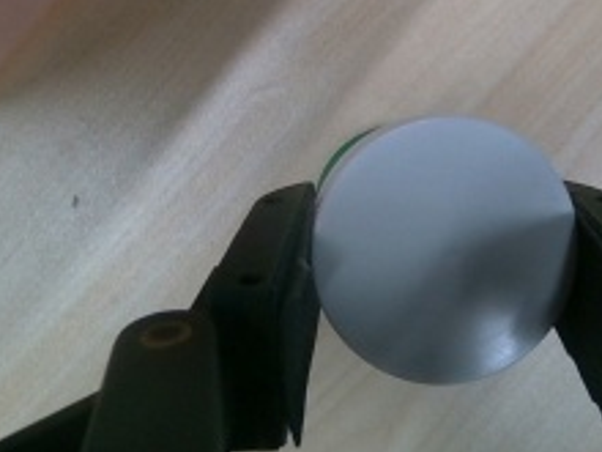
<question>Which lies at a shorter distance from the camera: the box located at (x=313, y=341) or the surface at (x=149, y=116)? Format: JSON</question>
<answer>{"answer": null}</answer>
